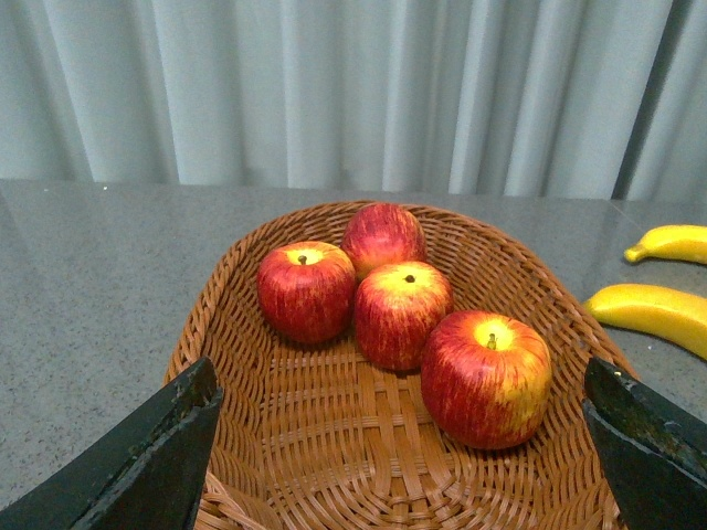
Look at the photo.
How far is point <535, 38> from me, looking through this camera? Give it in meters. 0.556m, roughly.
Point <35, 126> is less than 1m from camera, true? Yes
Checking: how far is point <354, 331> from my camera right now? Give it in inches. The depth is 13.0in.
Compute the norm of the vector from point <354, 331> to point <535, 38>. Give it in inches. approx 18.5in
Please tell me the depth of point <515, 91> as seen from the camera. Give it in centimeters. It's roughly 60.4cm from the lens.
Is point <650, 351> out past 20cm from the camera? Yes
